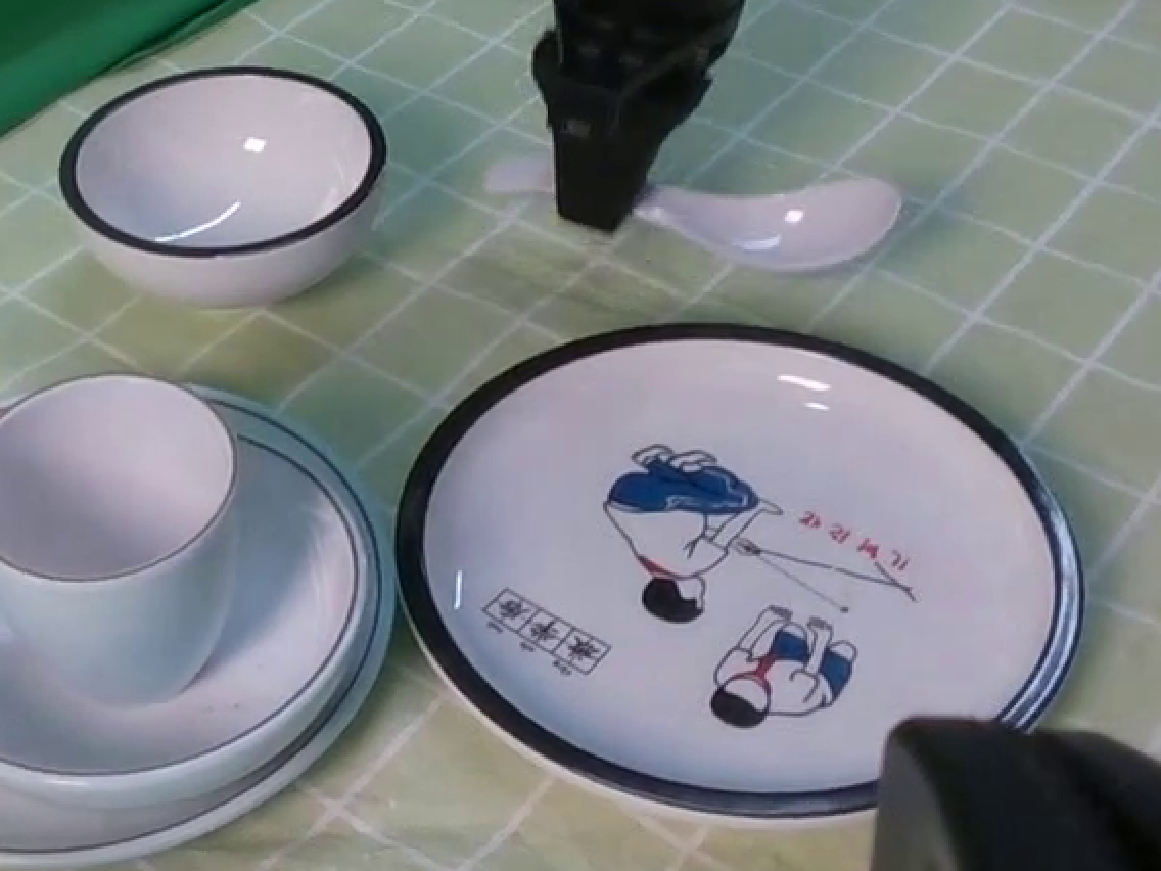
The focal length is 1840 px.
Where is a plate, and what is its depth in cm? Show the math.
Position in the image: (740, 563)
Opposite edges: (400, 516), (1077, 629)
Apparent span = √((1077 − 400)² + (629 − 516)²) = 686 px
Physical span ≈ 18.9 cm
Depth = focal length × physical span / apparent span = 1840 × 18.9 / 686 = 50.7 cm
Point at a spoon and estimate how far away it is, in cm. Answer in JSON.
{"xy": [796, 232], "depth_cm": 65.8}
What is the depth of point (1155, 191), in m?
0.675
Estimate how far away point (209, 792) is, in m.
0.480
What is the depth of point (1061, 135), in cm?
70.5
